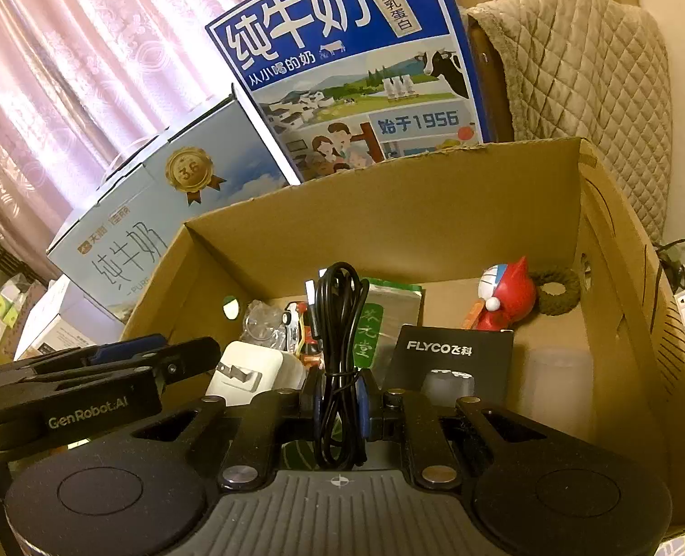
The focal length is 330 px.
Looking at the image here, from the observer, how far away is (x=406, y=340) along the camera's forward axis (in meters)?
0.219

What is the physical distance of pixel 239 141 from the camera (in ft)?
0.916

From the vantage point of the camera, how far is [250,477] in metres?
0.053

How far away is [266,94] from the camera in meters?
0.298

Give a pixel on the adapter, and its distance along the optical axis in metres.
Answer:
[249, 372], 0.221 metres

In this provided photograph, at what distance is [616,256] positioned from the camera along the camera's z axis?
130 millimetres

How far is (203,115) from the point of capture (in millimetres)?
252

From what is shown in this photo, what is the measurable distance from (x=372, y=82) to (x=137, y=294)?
1.091 feet

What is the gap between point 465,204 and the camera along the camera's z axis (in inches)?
8.61

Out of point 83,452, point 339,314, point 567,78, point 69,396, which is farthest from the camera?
point 567,78

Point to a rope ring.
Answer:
(556, 292)

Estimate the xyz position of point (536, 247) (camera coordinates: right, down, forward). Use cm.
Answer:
(15.0, -2.5, 23.2)

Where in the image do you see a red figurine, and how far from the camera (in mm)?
(504, 299), 211 mm

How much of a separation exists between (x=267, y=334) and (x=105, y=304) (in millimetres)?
234

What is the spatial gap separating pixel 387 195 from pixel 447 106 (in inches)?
4.28

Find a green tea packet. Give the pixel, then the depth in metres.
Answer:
(386,317), 0.258 metres

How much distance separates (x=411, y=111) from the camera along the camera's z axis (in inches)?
10.59

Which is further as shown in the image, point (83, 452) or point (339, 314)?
point (339, 314)

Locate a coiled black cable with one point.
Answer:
(340, 326)

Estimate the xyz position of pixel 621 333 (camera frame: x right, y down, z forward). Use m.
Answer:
(0.147, 0.026, 0.132)

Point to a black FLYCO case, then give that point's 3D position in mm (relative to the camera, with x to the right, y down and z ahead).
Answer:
[449,358], at (66, 49, 198)

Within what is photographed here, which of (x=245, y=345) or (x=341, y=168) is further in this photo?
(x=341, y=168)

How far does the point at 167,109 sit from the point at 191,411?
4.164 ft
